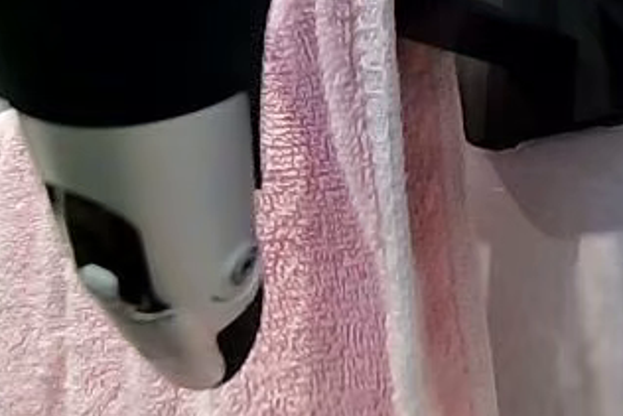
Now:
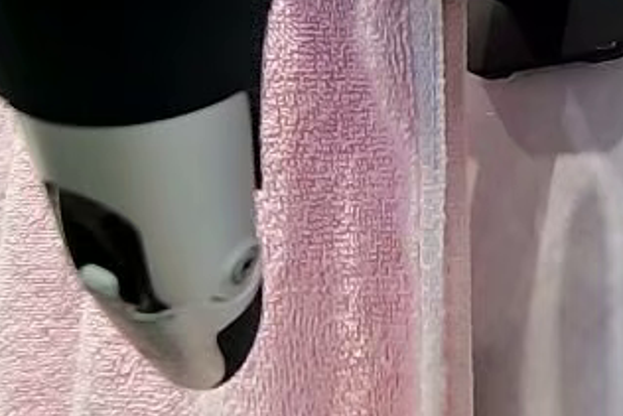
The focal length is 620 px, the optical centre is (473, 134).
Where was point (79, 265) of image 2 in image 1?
on the gripper
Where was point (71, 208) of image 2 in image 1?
on the gripper
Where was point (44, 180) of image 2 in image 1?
on the gripper
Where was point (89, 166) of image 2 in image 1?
on the gripper
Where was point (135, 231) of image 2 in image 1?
on the gripper
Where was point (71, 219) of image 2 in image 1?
on the gripper
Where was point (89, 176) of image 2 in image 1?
on the gripper
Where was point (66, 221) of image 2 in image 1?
on the gripper
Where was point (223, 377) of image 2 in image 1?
on the gripper
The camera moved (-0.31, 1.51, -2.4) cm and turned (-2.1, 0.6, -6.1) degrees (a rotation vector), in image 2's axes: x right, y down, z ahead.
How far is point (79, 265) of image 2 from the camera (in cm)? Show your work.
In image 1: it moves with the camera, so can't triangulate
Depth ≈ 7.0 cm
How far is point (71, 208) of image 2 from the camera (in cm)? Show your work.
In image 1: it moves with the camera, so can't triangulate
Depth ≈ 6.6 cm
